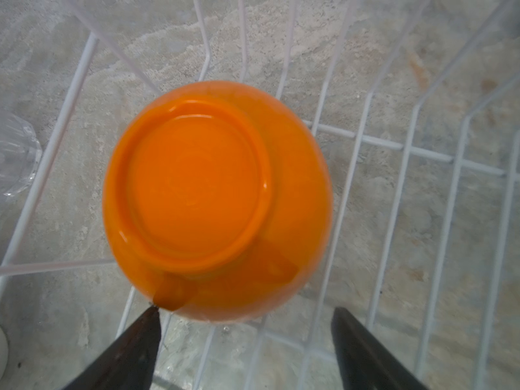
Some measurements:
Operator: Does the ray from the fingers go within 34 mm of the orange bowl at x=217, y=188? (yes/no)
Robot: no
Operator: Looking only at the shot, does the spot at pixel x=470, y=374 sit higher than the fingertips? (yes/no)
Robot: no
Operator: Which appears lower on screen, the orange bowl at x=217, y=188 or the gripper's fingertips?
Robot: the gripper's fingertips
